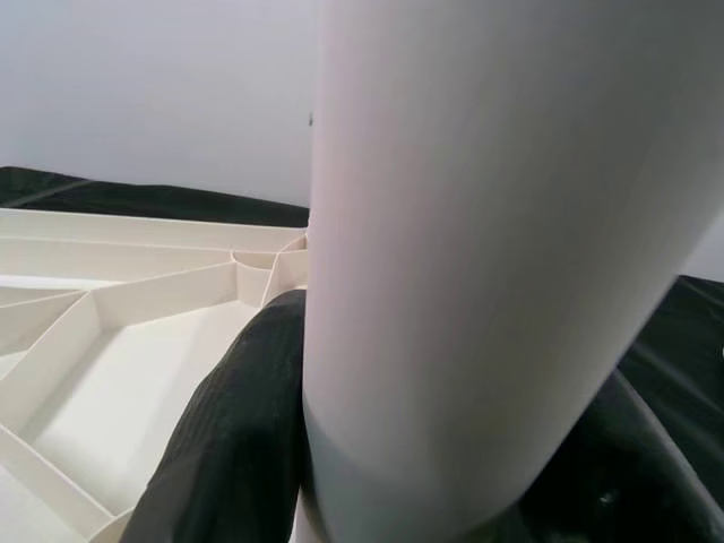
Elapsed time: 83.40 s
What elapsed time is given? 83.40 s
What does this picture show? A close-up of a smooth white cylindrical object between dark gripper fingers, with a cream-coloured piece divided by raised ribs behind it on the left.
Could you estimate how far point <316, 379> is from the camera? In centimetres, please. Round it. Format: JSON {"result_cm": 6}
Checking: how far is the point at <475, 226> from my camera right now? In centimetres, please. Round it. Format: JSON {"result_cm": 5}
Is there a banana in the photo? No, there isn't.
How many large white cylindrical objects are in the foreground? One.
